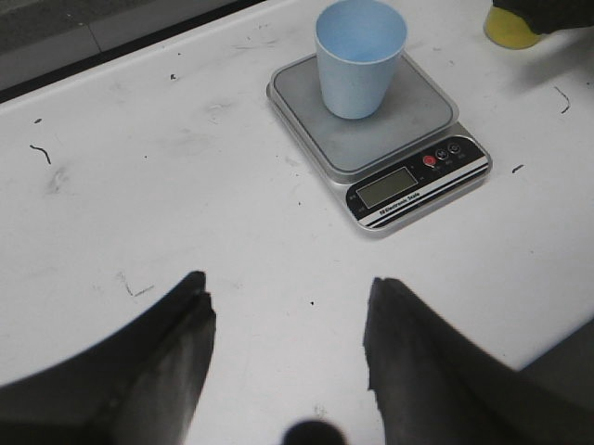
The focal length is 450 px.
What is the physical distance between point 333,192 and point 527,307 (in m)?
0.186

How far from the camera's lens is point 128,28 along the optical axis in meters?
0.517

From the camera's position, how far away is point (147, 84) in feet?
1.663

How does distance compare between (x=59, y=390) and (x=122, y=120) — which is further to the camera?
(x=122, y=120)

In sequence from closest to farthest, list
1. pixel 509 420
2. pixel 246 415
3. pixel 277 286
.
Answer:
pixel 509 420
pixel 246 415
pixel 277 286

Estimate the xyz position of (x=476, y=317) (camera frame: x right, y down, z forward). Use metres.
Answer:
(0.145, 0.094, 0.372)

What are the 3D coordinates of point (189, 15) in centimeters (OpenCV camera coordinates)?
(-12.9, -22.3, 54.7)

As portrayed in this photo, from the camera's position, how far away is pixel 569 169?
0.441 meters

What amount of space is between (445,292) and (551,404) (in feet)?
1.082

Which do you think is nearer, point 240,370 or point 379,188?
point 240,370

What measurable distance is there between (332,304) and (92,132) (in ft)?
0.999

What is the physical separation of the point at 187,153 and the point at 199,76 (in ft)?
0.345

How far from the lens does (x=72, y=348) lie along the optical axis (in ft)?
1.203

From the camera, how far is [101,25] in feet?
1.619

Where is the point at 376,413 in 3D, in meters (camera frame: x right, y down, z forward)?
(0.058, 0.156, 0.337)

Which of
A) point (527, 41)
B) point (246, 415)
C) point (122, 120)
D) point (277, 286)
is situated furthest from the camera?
point (527, 41)

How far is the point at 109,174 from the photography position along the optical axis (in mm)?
448

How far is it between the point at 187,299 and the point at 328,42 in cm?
34.6

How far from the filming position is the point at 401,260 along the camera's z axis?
1.305 ft

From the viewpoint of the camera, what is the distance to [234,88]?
502mm

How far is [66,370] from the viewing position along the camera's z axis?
73mm

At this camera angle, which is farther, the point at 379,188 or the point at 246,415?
the point at 379,188

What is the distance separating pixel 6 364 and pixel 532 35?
0.599m
